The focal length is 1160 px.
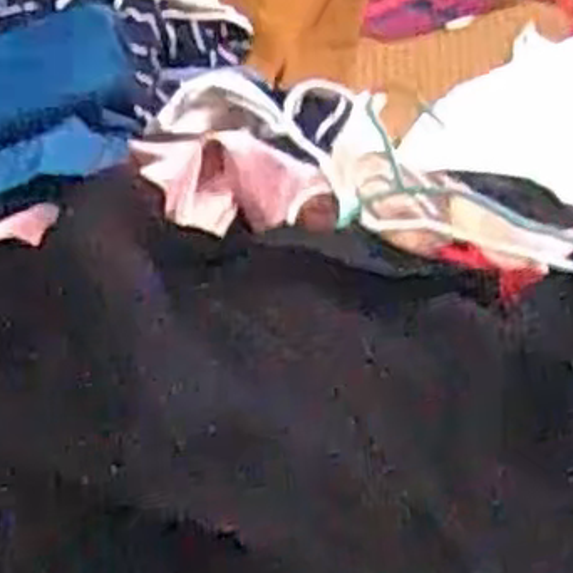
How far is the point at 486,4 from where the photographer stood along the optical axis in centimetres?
122.7

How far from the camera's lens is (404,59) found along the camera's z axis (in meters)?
1.196

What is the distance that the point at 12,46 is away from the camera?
0.723 m

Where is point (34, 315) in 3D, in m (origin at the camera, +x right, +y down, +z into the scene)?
(-0.126, 0.014, 0.586)

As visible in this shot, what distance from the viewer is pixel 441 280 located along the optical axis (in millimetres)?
625

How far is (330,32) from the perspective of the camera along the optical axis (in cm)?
118.0

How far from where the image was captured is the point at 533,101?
1.018m

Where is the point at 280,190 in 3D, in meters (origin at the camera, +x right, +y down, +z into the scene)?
(-0.003, -0.059, 0.700)

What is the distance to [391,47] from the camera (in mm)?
1180

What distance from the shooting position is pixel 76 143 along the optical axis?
0.648 m

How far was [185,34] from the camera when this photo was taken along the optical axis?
105.6 centimetres
